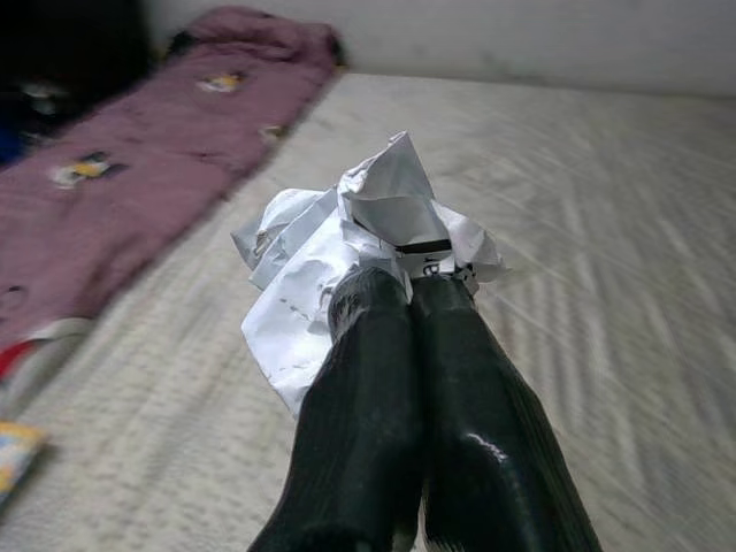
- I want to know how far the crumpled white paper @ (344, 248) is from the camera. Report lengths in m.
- Roughly 0.103 meters.
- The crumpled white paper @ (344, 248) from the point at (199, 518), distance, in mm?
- That's roughly 386 millimeters.
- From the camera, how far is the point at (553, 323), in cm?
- Close to 57.1 centimeters.
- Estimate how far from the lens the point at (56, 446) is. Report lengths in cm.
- Looks like 44.4 centimeters.
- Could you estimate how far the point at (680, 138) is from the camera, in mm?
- About 994 millimeters from the camera.
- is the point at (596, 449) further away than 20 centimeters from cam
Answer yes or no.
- Yes.
